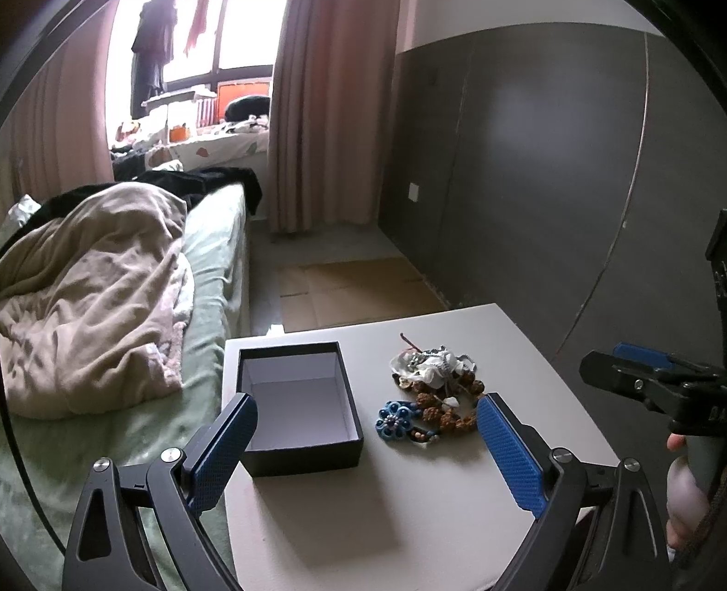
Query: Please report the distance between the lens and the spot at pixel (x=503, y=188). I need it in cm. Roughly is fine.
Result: It's roughly 80 cm from the lens.
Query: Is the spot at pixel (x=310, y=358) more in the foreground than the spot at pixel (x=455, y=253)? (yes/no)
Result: yes
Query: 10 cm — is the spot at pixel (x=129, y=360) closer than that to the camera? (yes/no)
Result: no
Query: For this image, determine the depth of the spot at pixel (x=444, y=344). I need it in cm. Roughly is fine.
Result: Close to 38 cm.
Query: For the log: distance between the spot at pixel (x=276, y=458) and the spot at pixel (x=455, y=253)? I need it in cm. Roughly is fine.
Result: Somewhere around 105 cm.
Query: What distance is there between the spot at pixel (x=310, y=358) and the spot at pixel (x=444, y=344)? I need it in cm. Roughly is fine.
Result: Roughly 19 cm in a straight line.
